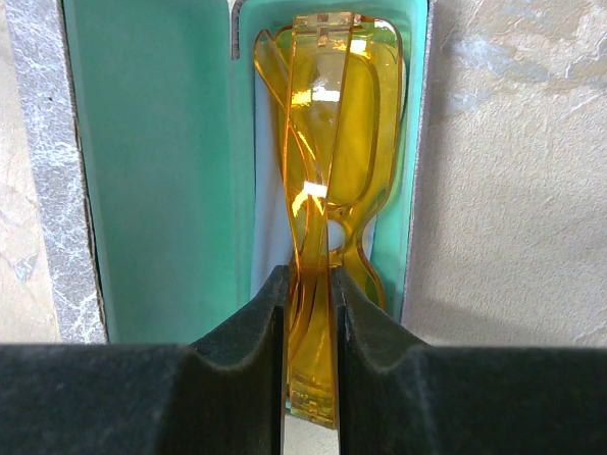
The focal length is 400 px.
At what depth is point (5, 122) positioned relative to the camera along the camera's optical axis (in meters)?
0.22

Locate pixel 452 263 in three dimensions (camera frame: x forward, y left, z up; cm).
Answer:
(14.2, -5.4, -1.3)

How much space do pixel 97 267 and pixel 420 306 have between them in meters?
0.11

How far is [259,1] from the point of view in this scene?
0.13m

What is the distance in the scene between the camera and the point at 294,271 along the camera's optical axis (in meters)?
0.14

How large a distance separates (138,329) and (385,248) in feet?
0.27

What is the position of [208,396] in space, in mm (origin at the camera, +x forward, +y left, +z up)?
(43, 10, -18)

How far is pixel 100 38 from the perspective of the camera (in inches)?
3.39

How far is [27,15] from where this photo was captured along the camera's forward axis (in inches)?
3.23

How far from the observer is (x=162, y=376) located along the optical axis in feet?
0.11

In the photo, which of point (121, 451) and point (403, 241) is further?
point (403, 241)

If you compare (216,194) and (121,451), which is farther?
(216,194)

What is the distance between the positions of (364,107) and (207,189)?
57mm

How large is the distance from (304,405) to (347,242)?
6.6cm

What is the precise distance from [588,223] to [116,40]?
141mm

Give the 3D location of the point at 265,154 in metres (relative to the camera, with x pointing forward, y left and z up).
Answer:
(0.141, 0.013, 0.026)

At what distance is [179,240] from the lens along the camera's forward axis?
0.391ft

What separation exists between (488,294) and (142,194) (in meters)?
0.12

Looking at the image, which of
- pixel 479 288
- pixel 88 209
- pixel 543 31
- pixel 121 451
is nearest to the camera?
pixel 121 451

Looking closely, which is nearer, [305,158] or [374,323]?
[374,323]

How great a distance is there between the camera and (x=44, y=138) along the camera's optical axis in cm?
8.8

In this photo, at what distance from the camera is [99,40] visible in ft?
0.28

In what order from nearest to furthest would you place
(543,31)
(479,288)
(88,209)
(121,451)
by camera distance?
(121,451)
(88,209)
(543,31)
(479,288)
